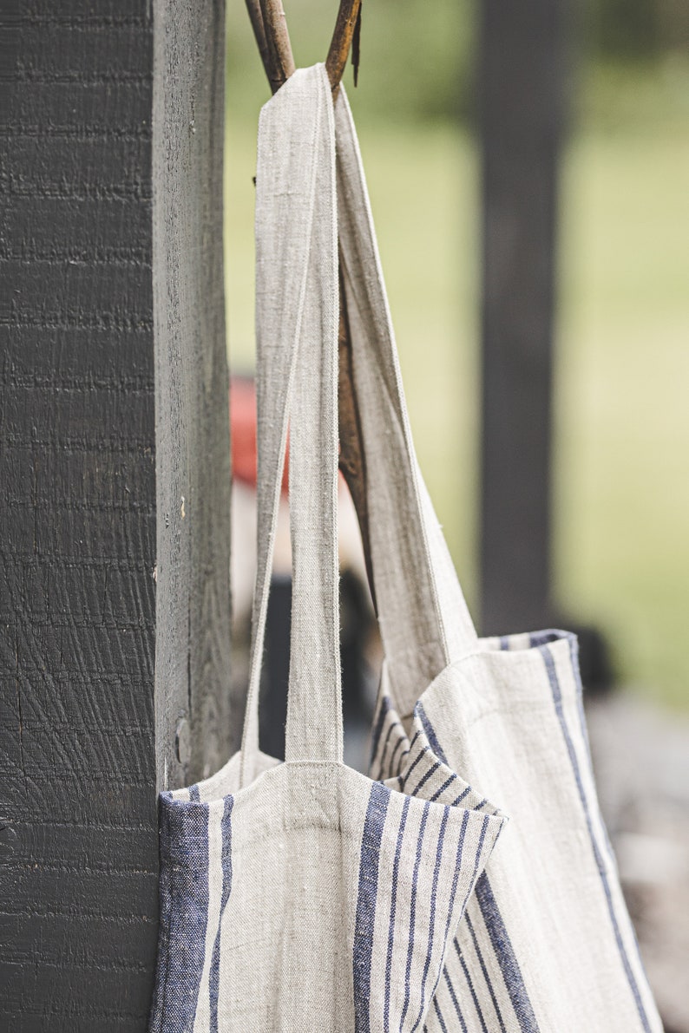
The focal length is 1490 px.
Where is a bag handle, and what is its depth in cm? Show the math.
Pixel: (297, 405)
Opposite edges: (302, 69), (302, 756)
Size in pixels = 756 - 69 = 687 px
True size ~ 31.0 cm
Distance = focal length * true size / size in pixels = 1490 * 31.0 / 687 = 67.2 cm
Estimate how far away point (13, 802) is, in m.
0.644
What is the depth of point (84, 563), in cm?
63.1
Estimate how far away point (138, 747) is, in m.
0.640
